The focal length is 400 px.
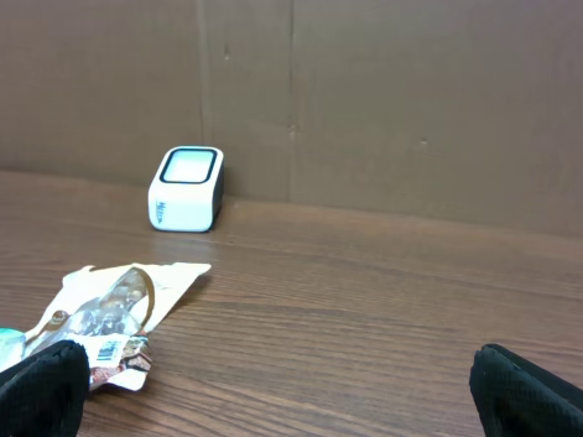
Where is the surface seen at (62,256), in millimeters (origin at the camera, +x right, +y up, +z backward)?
(-287, -48, -493)

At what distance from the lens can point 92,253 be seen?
0.504m

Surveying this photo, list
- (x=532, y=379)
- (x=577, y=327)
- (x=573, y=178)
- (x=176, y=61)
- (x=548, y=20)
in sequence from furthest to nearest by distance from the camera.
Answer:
(x=176, y=61), (x=573, y=178), (x=548, y=20), (x=577, y=327), (x=532, y=379)

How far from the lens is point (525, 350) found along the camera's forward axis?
368 mm

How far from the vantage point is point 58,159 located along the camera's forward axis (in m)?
0.753

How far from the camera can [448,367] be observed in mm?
348

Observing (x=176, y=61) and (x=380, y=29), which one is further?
(x=176, y=61)

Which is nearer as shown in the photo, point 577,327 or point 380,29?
point 577,327

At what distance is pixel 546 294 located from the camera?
448mm

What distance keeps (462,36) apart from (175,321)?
48.2 centimetres

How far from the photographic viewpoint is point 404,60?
53.7cm

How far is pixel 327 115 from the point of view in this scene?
594 mm

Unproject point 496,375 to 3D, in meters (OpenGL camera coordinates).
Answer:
(0.043, -0.033, -0.086)

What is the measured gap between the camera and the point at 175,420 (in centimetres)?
29.3

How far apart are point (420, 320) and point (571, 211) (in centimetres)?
32.9

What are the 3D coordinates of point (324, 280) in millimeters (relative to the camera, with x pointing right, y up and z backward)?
(38, -71, -462)

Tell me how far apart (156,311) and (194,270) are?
66 mm

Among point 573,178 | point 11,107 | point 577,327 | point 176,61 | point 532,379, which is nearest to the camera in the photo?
point 532,379

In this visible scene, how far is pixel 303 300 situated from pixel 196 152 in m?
0.301

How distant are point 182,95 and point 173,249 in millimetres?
267

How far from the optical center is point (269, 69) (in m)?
0.587

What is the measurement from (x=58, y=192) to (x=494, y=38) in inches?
27.78
